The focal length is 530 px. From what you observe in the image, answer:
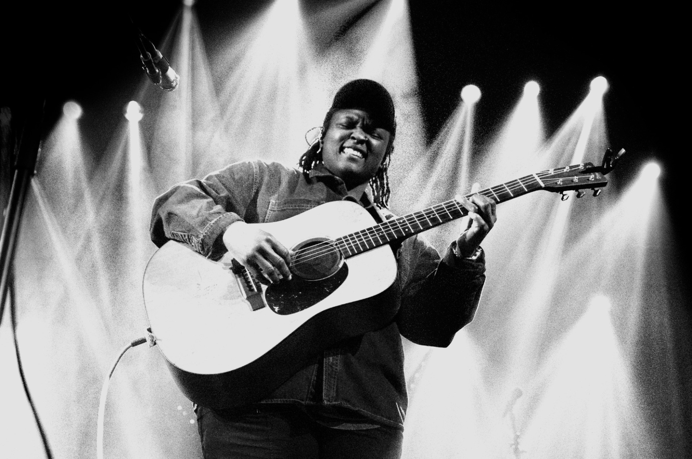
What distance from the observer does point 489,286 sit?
538 centimetres

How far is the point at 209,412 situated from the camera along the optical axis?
1981mm

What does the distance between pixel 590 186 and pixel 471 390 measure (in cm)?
301

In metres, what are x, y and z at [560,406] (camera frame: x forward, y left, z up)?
(5.44, -2.19, -1.81)

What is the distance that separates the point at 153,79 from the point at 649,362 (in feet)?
17.2

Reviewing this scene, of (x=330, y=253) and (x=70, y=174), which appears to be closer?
(x=330, y=253)

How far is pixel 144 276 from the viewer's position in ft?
6.73

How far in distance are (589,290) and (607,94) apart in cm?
204

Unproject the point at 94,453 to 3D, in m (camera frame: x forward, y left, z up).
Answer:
(3.56, 1.68, -1.50)

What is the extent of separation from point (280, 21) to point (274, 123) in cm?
106

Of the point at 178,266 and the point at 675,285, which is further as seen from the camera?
the point at 675,285

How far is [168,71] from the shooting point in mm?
2750

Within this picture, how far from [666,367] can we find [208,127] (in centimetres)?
501

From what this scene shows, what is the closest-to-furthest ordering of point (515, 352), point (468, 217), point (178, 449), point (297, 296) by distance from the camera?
point (297, 296) → point (468, 217) → point (178, 449) → point (515, 352)

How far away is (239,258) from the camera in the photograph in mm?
2016

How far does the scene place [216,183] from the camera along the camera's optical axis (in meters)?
2.40

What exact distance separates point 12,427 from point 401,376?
9.40ft

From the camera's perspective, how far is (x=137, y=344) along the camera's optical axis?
2553 millimetres

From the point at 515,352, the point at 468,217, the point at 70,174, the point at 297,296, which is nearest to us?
the point at 297,296

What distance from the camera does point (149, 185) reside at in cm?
457

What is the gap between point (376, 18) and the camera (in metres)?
5.28

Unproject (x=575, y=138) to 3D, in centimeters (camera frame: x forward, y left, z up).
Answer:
(562, -242, 96)

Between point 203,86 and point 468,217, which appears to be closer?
point 468,217
